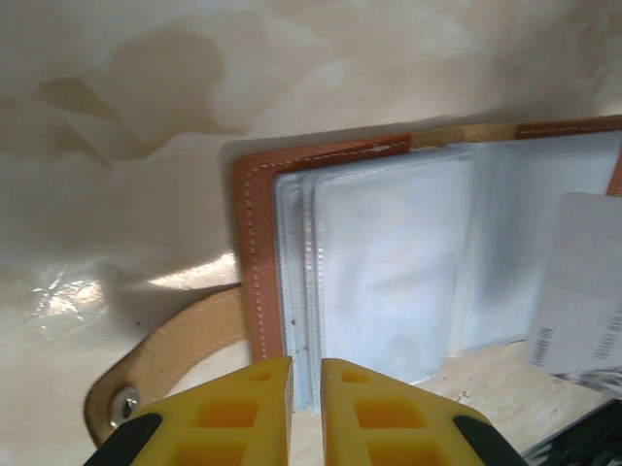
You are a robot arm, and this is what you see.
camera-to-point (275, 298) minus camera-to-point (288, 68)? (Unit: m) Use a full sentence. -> Relative to the camera, point (275, 298) is deeper than point (288, 68) by 0.02 metres.
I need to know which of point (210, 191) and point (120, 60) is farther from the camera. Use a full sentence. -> From the camera's viewpoint, the farther of point (210, 191) and point (120, 60) is point (210, 191).
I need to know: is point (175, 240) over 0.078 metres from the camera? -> yes
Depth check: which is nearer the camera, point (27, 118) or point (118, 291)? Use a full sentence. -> For point (27, 118) versus point (118, 291), closer to the camera is point (27, 118).
